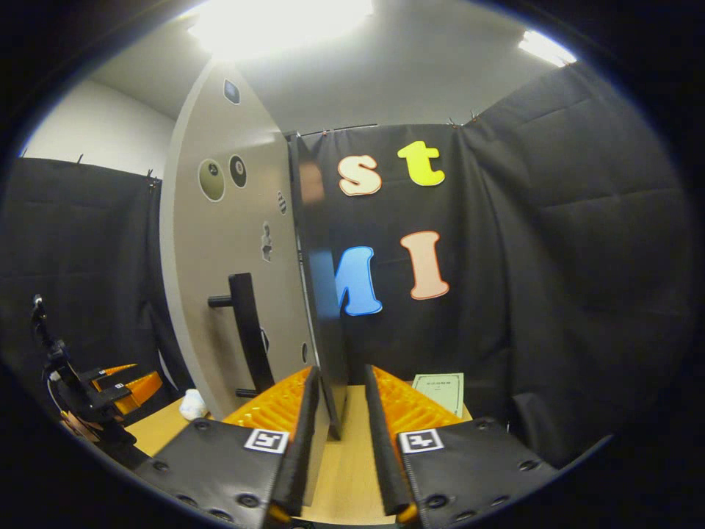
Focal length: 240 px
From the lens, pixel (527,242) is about 61 cm away.
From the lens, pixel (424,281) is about 82 cm away.
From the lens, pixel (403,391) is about 11 cm away.
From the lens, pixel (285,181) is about 40 cm away.
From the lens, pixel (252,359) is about 14 cm away.
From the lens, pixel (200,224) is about 15 cm away.
